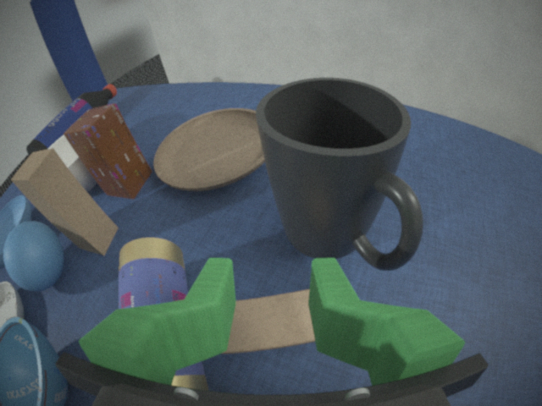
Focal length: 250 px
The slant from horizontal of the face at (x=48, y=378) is 82°.
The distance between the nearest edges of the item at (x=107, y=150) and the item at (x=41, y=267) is 2.8 inches.
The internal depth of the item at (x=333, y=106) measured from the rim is 3.7 inches.
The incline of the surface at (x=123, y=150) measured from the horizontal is 90°.
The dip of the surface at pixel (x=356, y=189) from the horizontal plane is 88°.
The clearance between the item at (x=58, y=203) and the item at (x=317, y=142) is 5.9 inches.
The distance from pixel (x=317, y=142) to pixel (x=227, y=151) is 4.5 inches.
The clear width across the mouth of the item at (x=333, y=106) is 2.6 inches.
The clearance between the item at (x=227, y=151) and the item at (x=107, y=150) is 0.4 inches.
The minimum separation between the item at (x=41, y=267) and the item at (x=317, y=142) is 7.8 inches.
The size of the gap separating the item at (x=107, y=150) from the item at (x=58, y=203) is 1.4 inches.
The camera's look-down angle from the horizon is 50°.
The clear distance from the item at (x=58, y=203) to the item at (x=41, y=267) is 0.3 inches.
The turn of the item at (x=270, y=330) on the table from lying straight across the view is 8°.
